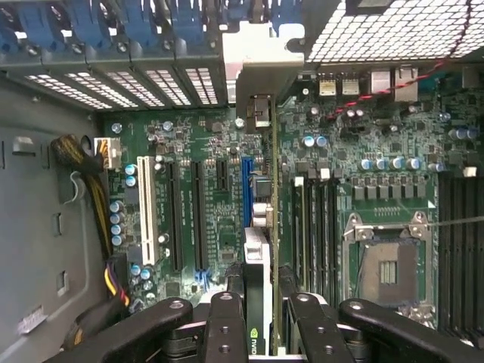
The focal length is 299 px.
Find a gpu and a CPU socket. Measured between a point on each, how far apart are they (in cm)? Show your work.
Gpu: at (257, 257), depth: about 13.6 cm
CPU socket: at (387, 265), depth: about 24.9 cm
Gap in the image plane: about 12.1 cm
Depth gap = 24.9 - 13.6 = 11.3 cm
Straight-line distance = sqrt(gap in the image plane^2 + depth gap^2) = sqrt(12.1^2 + 11.3^2) = 16.6 cm
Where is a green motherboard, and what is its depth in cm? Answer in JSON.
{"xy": [188, 137], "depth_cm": 24.3}
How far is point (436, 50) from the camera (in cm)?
19.0
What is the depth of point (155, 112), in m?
0.241
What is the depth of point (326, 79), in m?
0.226
